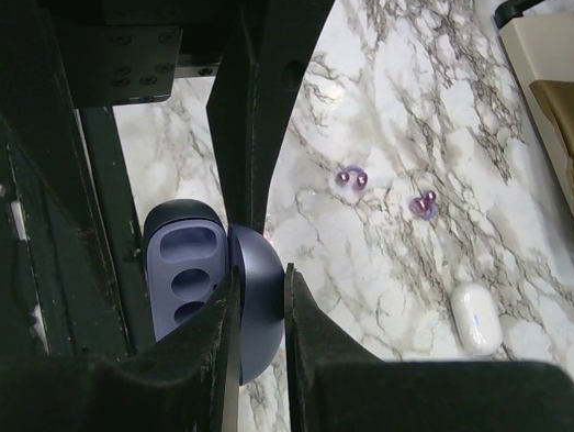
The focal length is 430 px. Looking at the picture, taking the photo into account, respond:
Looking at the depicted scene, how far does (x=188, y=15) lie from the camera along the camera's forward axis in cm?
13.2

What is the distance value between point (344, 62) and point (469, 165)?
0.569ft

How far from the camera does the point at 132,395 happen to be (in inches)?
1.70

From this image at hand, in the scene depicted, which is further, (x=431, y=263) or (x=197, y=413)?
(x=431, y=263)

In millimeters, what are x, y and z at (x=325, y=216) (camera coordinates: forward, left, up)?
(420, -37, 0)

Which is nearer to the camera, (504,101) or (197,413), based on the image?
(197,413)

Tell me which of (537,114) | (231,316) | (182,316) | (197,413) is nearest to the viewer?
(197,413)

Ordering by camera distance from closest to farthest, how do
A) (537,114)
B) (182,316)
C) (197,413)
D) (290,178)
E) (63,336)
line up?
(197,413), (182,316), (63,336), (290,178), (537,114)

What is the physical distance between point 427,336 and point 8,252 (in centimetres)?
38.4

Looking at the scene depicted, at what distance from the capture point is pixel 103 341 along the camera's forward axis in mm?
361

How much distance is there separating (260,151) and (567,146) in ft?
1.361

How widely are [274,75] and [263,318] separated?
75 mm

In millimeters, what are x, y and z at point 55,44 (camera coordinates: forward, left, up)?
(102, 55, 41)

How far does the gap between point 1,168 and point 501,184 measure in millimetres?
490

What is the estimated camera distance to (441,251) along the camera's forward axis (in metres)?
0.431

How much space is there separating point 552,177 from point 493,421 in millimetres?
526

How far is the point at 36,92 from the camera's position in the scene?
104mm

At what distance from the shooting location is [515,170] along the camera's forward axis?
46.8cm

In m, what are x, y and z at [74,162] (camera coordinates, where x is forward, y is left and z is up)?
(0.119, 0.059, 0.015)

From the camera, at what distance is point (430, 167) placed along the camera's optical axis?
17.78 inches

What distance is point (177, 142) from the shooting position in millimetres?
413

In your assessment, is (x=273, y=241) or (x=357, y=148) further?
(x=357, y=148)

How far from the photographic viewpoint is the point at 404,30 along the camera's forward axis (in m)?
0.488
